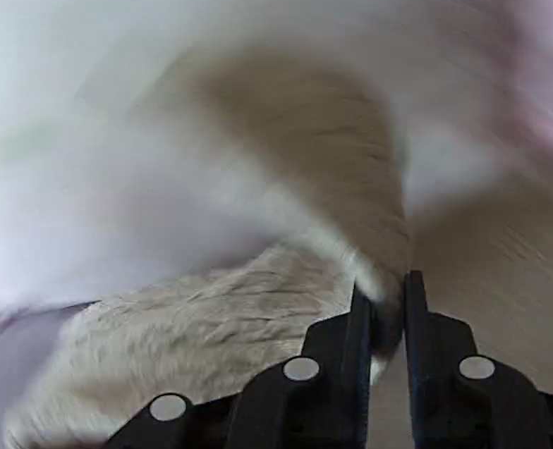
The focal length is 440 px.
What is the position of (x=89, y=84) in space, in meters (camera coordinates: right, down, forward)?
(-0.140, -0.094, 0.283)

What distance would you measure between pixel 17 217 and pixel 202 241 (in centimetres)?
17.3

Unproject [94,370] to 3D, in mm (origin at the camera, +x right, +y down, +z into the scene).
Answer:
(-122, 94, 256)

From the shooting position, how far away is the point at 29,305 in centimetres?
34.7

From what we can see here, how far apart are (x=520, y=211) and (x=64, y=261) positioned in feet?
1.18

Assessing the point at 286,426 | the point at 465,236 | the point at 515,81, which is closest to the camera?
the point at 286,426

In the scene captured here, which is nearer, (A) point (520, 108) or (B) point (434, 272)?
(B) point (434, 272)

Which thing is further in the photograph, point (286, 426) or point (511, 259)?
point (511, 259)

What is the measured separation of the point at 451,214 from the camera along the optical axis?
29.5 cm

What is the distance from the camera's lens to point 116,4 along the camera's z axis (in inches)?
10.20

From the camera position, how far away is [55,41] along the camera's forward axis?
0.894ft

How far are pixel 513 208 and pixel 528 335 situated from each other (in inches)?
4.35

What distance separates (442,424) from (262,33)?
10.11 inches

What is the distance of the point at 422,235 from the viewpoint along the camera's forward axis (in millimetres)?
287

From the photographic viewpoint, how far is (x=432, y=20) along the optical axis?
0.28 m

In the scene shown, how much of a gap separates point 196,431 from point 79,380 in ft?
0.75

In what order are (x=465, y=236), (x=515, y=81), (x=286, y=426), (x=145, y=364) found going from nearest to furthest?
(x=286, y=426) < (x=145, y=364) < (x=465, y=236) < (x=515, y=81)

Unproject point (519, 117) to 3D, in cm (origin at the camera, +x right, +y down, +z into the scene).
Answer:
(21.0, -9.4, 33.0)

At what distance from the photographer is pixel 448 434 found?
6.3 cm

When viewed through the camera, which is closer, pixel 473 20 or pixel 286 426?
pixel 286 426

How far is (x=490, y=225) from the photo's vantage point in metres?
0.28

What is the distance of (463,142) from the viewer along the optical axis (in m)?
0.31

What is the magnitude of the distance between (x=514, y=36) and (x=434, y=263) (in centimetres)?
22.6
